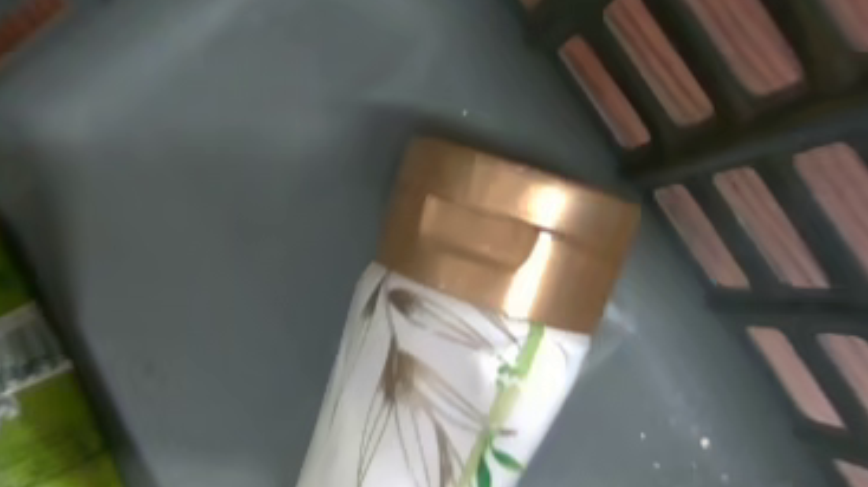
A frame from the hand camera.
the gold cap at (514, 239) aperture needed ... 25 mm
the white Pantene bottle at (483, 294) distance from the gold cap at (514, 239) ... 11 mm
